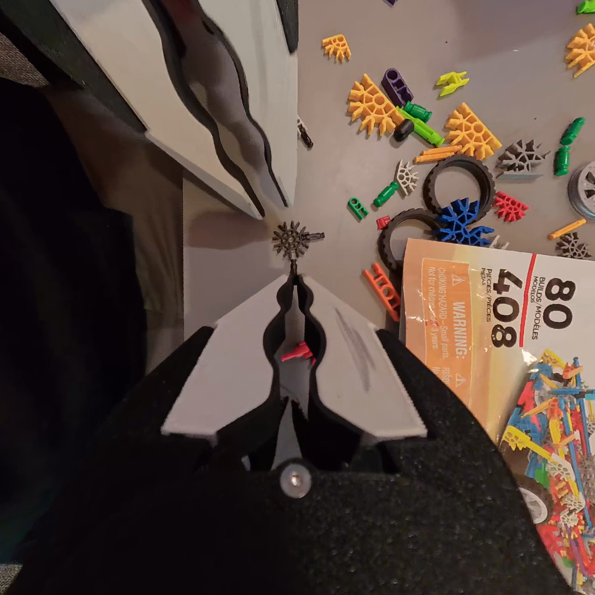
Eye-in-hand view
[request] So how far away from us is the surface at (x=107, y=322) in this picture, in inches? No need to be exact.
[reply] Close to 8 in.
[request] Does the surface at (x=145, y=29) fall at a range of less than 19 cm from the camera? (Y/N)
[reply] Y.
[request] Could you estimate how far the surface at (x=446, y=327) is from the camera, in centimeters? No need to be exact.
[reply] Close to 16 cm.
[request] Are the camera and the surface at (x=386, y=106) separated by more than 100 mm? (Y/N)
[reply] Y.
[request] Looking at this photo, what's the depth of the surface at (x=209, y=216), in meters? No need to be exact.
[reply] The surface at (x=209, y=216) sits about 0.17 m away.
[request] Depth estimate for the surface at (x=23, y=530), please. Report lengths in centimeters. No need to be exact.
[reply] The camera is 16 cm from the surface at (x=23, y=530).
